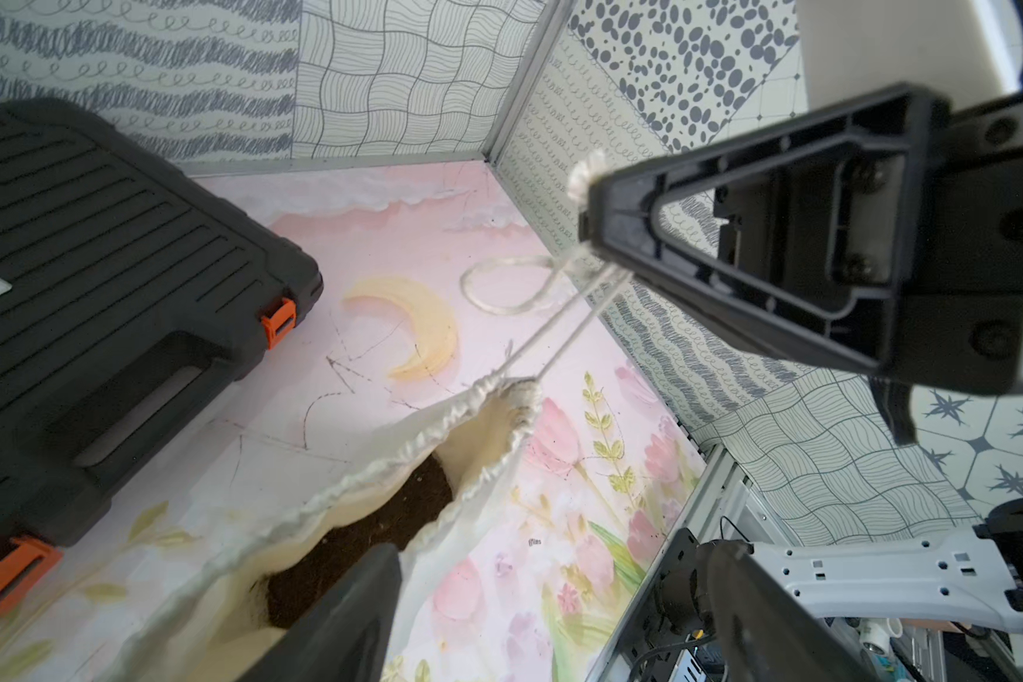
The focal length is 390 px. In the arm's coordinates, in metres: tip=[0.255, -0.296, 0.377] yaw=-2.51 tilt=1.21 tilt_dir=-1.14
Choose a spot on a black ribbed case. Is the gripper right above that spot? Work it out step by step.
Black ribbed case: at (122, 274)
Going straight down, the gripper lands at: (354, 653)
Error right in the image ≈ -0.261 m
Error up in the image ≈ 0.224 m
Image right, in the arm's axes = (cos(yaw), sin(yaw)) = (cos(-2.51), sin(-2.51)) = (-0.807, -0.590)
Image up, in the arm's axes = (-sin(yaw), cos(yaw)) = (0.590, -0.807)
Move = error right × image right + error up × image up = -0.261 × (-0.807, -0.590) + 0.224 × (0.590, -0.807) = (0.343, -0.027) m
New position = tip + move = (0.255, -0.296) + (0.343, -0.027) = (0.598, -0.323) m
Distance to move = √(0.343² + (-0.027)²) = 0.344 m
Lined up (within 0.02 m)? 0.344 ≥ 0.02, so no
